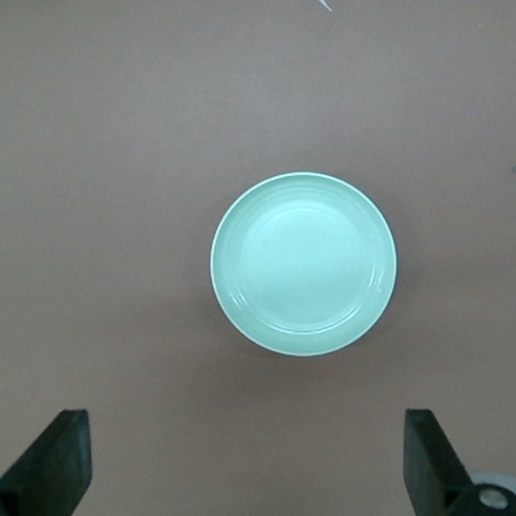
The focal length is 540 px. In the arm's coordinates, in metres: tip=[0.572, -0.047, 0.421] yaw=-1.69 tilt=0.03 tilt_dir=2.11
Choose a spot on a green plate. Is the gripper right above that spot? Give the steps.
Green plate: at (303, 258)
Going straight down, the gripper lands at: (283, 234)
Error right in the image ≈ 0.021 m
Error up in the image ≈ -0.027 m
Image right, in the arm's axes = (cos(yaw), sin(yaw)) = (cos(-1.69), sin(-1.69)) = (-0.119, -0.993)
Image up, in the arm's axes = (-sin(yaw), cos(yaw)) = (0.993, -0.119)
Move = error right × image right + error up × image up = 0.021 × (-0.119, -0.993) + (-0.027) × (0.993, -0.119) = (-0.029, -0.018) m
Goal = tip + move = (0.572, -0.047) + (-0.029, -0.018) = (0.543, -0.065) m
Length of the move = √((-0.029)² + (-0.018)²) = 0.034 m
Lined up (within 0.02 m)? 0.034 ≥ 0.02, so no
